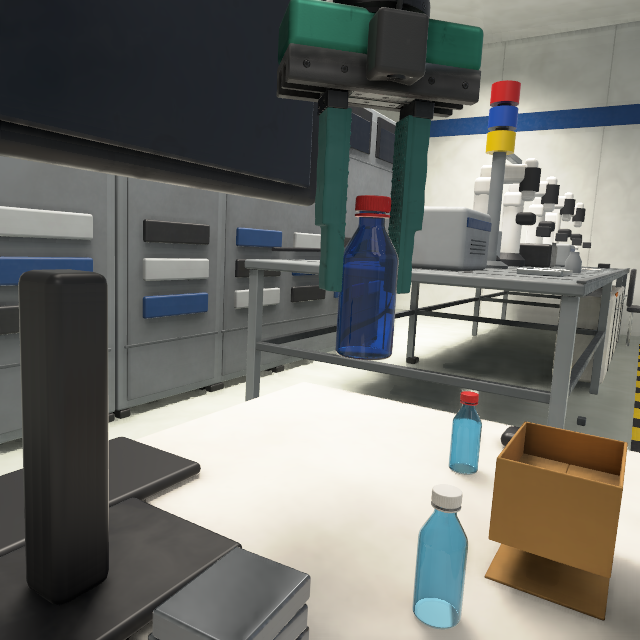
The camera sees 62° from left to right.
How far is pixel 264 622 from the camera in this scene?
33.6cm

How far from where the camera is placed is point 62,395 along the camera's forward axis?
385 millimetres

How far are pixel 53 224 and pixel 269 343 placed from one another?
1.20 meters

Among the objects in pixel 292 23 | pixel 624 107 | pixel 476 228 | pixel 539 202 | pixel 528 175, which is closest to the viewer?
pixel 292 23

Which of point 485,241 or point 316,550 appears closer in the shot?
point 316,550

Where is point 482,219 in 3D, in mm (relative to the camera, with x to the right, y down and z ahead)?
(871, -539, 2831)

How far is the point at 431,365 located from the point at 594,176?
4.77 metres

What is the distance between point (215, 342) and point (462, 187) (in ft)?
20.85

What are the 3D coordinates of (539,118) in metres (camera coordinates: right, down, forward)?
(3.316, -3.044, 7.976)

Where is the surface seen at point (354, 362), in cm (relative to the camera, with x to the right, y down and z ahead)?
(16.7, 20.6, 256.1)

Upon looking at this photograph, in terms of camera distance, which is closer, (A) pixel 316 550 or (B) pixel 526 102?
(A) pixel 316 550

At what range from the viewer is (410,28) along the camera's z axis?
311 mm

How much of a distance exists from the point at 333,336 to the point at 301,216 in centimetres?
124.9

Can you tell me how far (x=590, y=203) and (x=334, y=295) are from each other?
498.1 centimetres

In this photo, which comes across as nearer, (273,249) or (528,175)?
(273,249)

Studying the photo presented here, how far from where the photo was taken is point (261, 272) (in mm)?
2839

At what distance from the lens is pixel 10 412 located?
2.46 metres

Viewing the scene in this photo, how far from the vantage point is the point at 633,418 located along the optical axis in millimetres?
3534

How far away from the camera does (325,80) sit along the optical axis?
0.33 m

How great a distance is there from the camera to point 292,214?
4.21 m

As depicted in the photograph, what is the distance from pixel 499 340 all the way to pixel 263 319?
12.011 ft

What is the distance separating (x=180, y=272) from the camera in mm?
3229

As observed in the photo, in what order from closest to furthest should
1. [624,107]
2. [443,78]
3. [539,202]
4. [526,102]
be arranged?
[443,78] → [539,202] → [624,107] → [526,102]
